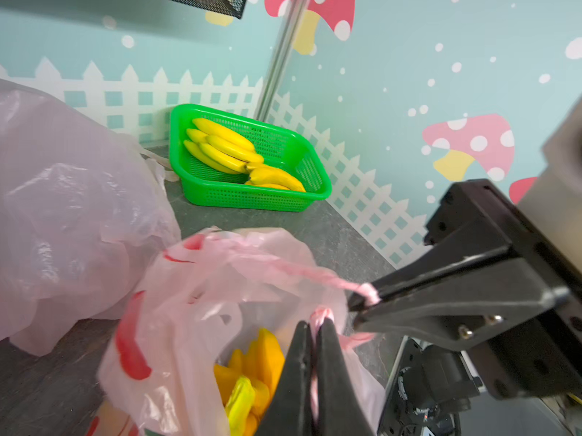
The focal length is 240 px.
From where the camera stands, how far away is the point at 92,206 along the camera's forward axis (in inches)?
11.10

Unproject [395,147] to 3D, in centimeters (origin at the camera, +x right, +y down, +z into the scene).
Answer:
(28.4, -17.9, 62.8)

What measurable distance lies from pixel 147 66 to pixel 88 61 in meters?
0.099

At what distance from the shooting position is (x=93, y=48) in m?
0.460

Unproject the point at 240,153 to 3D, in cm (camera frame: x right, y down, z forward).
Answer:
(-11.9, -14.9, 60.5)

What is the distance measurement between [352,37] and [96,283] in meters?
0.706

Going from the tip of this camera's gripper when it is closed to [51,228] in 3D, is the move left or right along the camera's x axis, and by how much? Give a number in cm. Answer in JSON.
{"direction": "left", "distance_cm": 23.9}

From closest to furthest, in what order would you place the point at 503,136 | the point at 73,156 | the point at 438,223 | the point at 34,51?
the point at 438,223, the point at 73,156, the point at 34,51, the point at 503,136

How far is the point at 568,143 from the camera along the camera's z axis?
0.076 meters

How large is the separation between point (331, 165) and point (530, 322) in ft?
2.295

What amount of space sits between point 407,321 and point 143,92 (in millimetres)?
668

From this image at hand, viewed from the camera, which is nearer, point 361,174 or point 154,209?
point 154,209

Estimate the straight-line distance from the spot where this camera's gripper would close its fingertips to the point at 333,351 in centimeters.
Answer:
2.1

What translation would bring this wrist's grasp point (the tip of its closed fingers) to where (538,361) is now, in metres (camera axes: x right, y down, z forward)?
(0.113, 0.019, 0.015)

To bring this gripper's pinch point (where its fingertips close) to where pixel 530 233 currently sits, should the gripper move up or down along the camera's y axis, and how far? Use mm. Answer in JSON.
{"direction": "up", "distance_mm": 40}

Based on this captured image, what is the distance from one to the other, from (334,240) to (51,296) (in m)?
0.535

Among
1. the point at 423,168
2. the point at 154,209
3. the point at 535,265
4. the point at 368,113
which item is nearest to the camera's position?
the point at 535,265

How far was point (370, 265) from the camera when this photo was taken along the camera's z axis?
0.655 meters

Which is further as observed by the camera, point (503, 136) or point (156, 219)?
point (503, 136)

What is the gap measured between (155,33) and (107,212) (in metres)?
0.410

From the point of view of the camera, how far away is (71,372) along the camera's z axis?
1.070 ft

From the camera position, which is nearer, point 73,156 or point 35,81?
point 73,156

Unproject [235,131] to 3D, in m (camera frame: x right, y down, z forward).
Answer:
(-0.149, -0.228, 0.691)

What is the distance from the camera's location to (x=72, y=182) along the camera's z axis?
0.888 ft

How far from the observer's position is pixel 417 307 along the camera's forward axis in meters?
0.106

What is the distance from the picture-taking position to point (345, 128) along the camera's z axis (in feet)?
2.308

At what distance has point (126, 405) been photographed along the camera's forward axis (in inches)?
7.07
